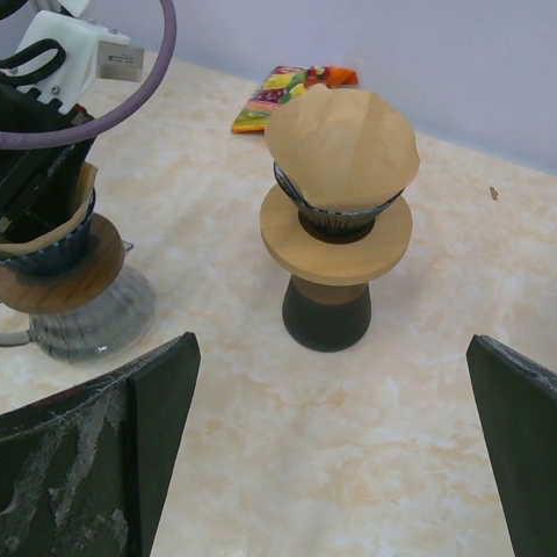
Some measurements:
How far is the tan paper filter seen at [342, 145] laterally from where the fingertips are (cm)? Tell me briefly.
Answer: 0.3 centimeters to the right, more or less.
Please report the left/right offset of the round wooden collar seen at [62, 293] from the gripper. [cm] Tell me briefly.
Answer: Probably 21.0 centimeters to the left.
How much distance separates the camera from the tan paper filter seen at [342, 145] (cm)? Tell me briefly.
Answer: Around 30.2 centimeters.
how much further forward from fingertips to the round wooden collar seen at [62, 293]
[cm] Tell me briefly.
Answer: Still 13.4 centimeters.
